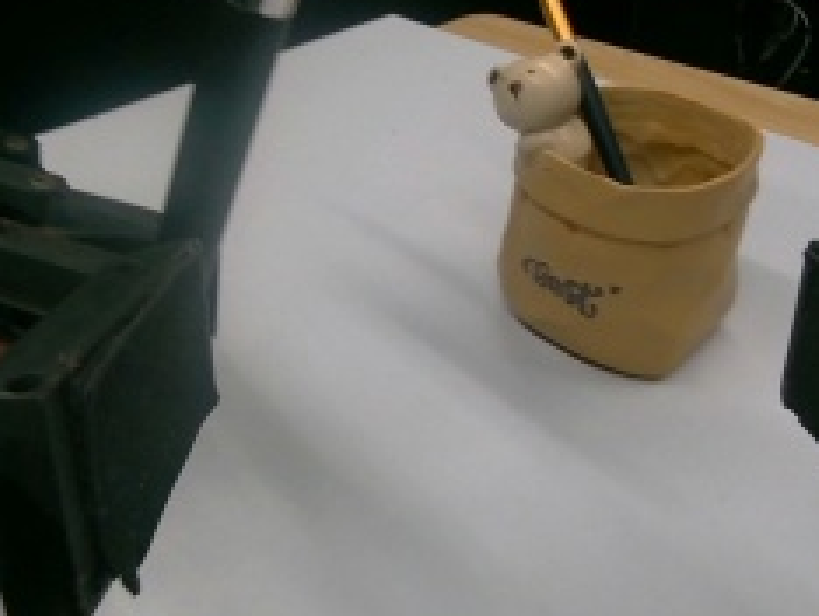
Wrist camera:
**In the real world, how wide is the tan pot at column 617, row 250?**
73 mm.

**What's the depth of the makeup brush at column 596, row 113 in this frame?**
262 mm.

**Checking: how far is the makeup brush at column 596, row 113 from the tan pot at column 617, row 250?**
55 mm.

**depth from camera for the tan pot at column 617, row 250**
234 mm.

